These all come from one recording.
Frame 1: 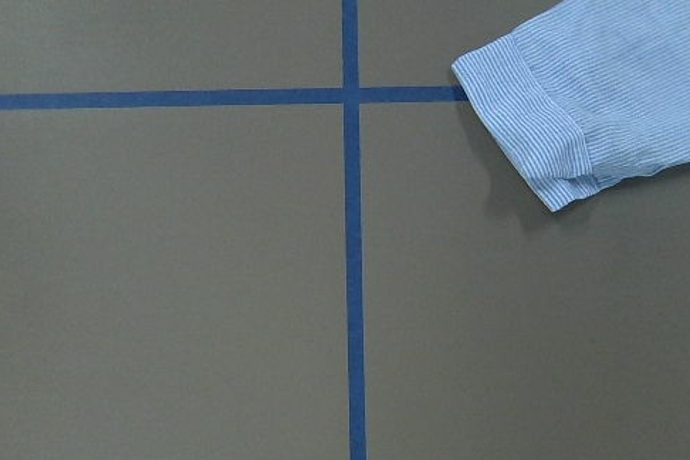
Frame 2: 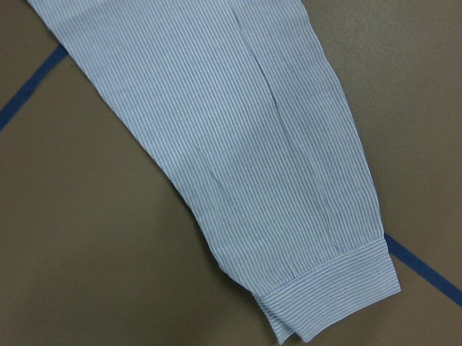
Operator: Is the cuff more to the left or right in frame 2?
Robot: Right
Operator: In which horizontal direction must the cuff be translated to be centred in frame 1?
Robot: Left
